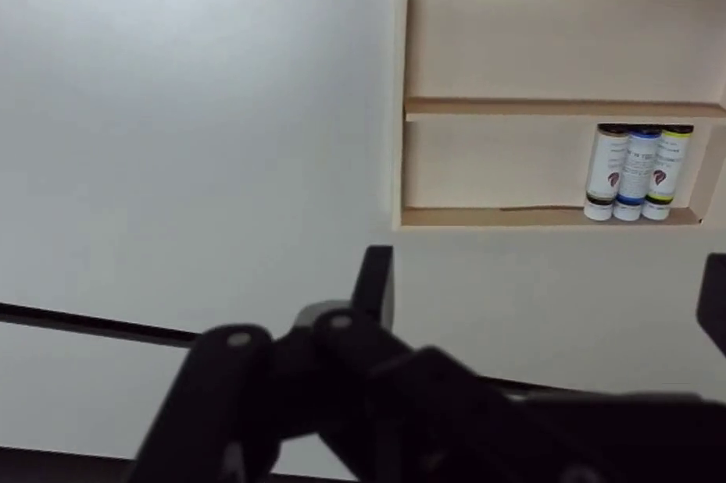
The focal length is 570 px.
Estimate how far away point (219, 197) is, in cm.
42.8
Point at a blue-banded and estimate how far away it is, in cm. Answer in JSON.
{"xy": [638, 167], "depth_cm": 42.9}
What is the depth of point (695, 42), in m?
0.410
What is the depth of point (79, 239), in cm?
43.0
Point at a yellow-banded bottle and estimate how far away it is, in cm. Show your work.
Location: (669, 168)
Opposite edges: (652, 219), (678, 125)
Apparent size = √((678 - 652)² + (219 - 125)²) = 98 px
Actual size ≈ 7.8 cm
Distance from the camera = focal length · actual size / apparent size = 570 · 7.8 / 98 = 45.4 cm
